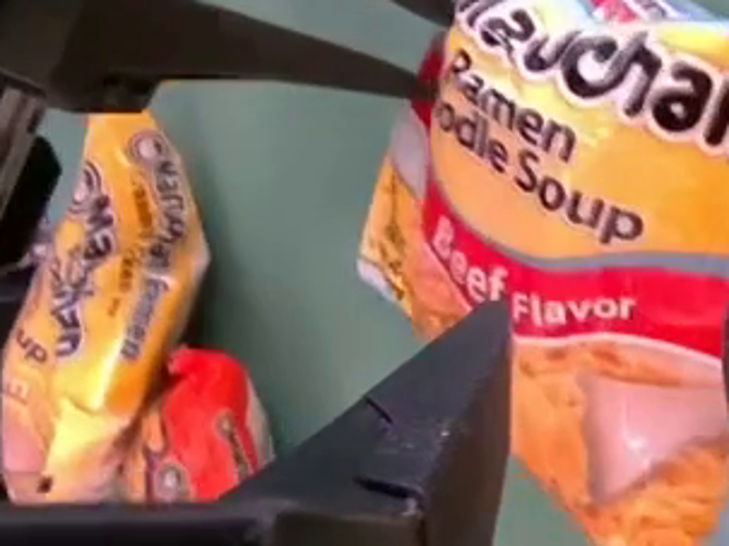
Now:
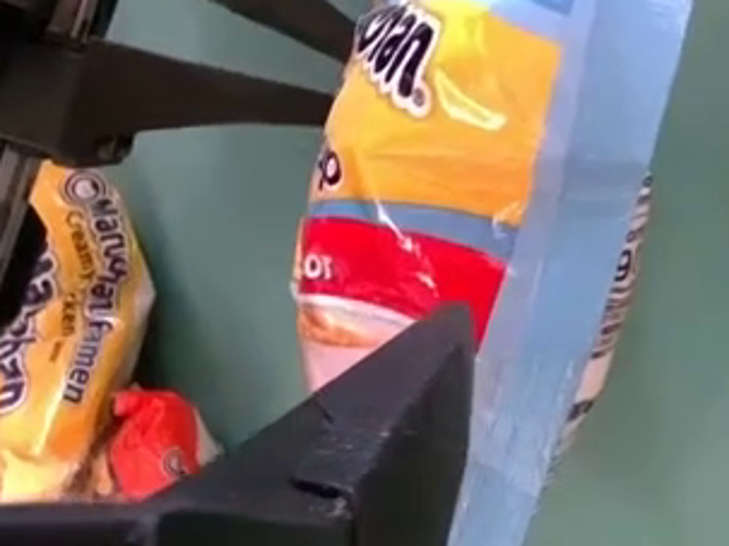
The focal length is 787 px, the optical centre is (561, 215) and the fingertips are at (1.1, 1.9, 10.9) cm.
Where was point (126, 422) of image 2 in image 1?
[181, 381]
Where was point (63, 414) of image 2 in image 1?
[120, 369]
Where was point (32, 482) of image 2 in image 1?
[84, 433]
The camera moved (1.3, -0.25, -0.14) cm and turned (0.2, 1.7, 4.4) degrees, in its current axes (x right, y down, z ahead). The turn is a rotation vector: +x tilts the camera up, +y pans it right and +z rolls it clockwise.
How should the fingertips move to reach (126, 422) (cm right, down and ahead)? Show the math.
Same point in image 1: (181, 381)
Lens distortion: small
With the camera's turn undone = (181, 381) rotated by (-0.2, -1.7, -4.4) degrees = (166, 416)
Shift in x = 166 - 126 = 40 px
Pixels from centre = 166 - 561 = -395 px
Depth = (focal length × move right - pixels from centre × move ahead) / shift = (787 × 1.3 - (-395) × (-0.14)) / 40 = (1023.1 - 55.3) / 40 = 967.8 / 40 = 24.2 cm
Right of the camera ≈ -13.6 cm
Down from the camera ≈ 6.4 cm
Offset = (right, down, depth) - fingertips = (-13.6, 6.4, 24.2) - (1.1, 1.9, 10.9) = (-14.7, 4.5, 13.3) cm
Is that point where the fingertips would close? no
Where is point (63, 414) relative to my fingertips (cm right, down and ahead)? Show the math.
Same point in image 1: (120, 369)
Lens distortion: small
With the camera's turn undone = (120, 369) rotated by (-0.2, -1.7, -4.4) degrees = (102, 409)
Shift in x = 102 - 63 = 39 px
Pixels from centre = 102 - 561 = -459 px
Depth = (focal length × move right - pixels from centre × move ahead) / shift = (787 × 1.3 - (-459) × (-0.14)) / 39 = (1023.1 - 64.26) / 39 = 958.84 / 39 = 24.6 cm
Right of the camera ≈ -15.8 cm
Down from the camera ≈ 6.3 cm
Offset = (right, down, depth) - fingertips = (-15.8, 6.3, 24.6) - (1.1, 1.9, 10.9) = (-16.9, 4.4, 13.7) cm
Is that point where the fingertips would close? no
